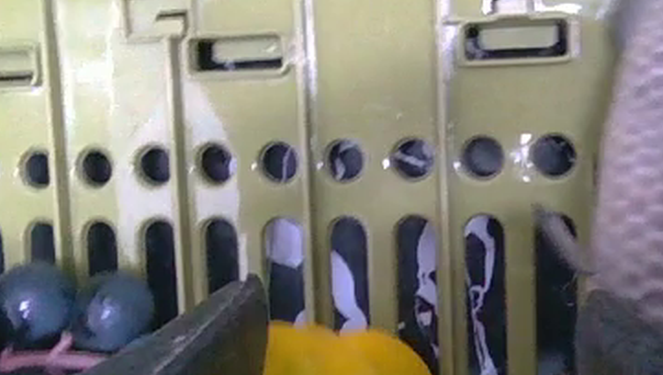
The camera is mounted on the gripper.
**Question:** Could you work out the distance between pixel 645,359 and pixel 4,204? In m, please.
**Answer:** Best guess: 0.16 meters.

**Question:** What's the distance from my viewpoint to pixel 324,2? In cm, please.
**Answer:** That's 18 centimeters.

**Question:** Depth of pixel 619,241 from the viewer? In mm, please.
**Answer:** Estimated at 136 millimeters.

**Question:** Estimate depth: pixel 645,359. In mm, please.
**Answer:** Close to 99 millimeters.

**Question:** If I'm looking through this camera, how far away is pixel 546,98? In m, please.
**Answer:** Pixel 546,98 sits about 0.17 meters away.

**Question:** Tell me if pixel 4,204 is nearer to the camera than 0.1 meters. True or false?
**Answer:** false

